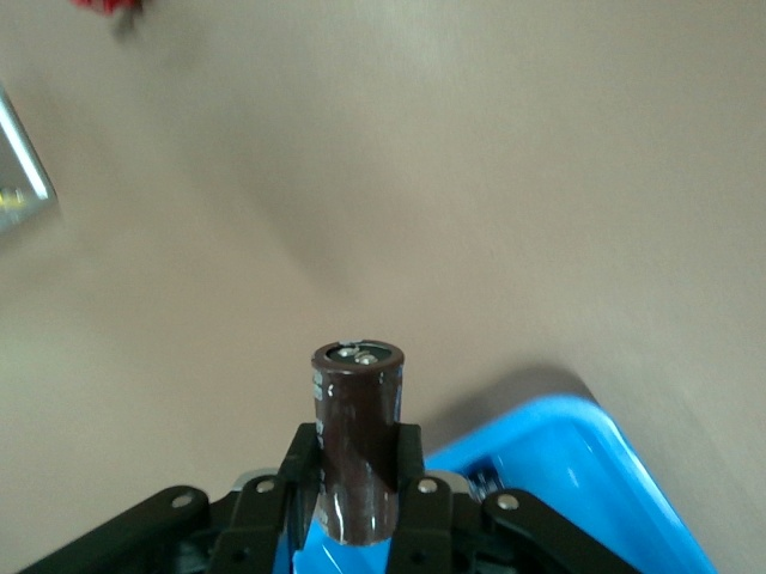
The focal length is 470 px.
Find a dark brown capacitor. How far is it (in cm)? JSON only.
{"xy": [357, 441], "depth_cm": 14.6}
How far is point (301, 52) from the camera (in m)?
0.302
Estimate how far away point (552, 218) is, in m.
0.289
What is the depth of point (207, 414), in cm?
36.6
